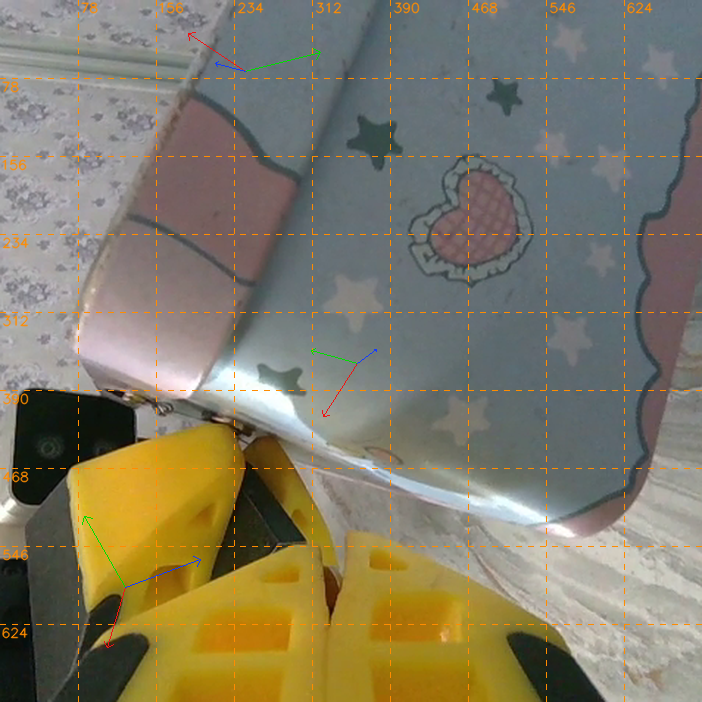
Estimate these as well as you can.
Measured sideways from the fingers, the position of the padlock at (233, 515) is 19 mm to the left.
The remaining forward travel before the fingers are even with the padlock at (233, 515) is 25 mm.
